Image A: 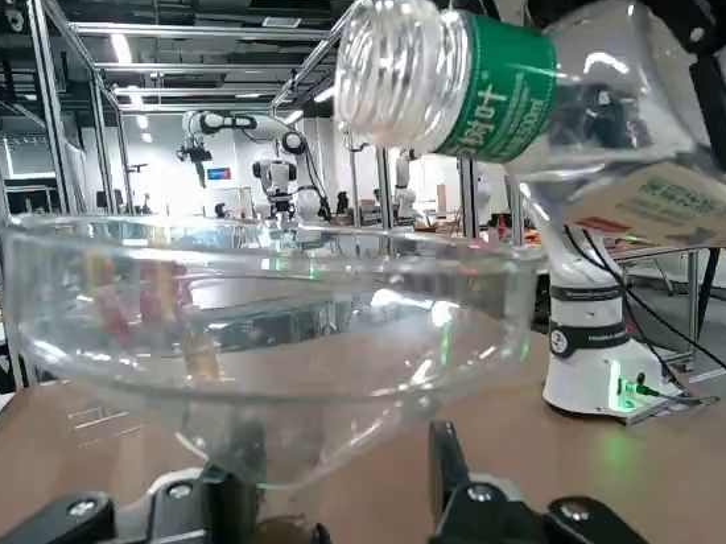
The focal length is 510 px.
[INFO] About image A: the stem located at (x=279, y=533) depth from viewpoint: 12.8 cm
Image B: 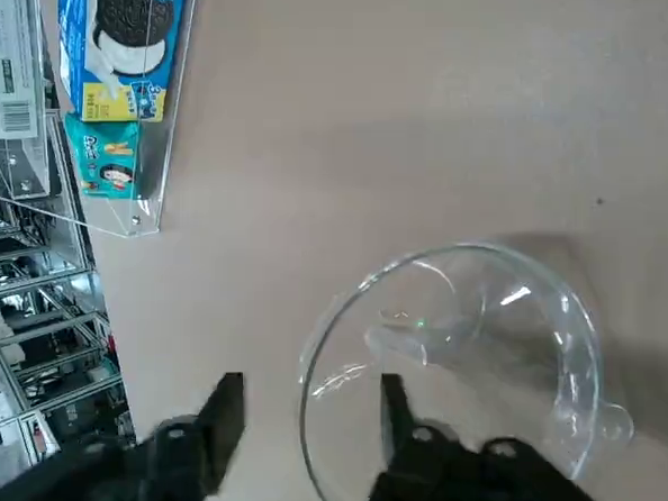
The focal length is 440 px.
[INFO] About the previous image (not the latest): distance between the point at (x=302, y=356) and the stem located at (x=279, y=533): 5.9 cm
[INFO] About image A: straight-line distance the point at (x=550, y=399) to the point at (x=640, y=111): 71.9 cm
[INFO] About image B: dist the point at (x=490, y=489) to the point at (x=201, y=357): 39.8 cm
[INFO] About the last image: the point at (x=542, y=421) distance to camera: 19.2 cm
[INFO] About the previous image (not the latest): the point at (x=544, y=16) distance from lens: 27.0 cm
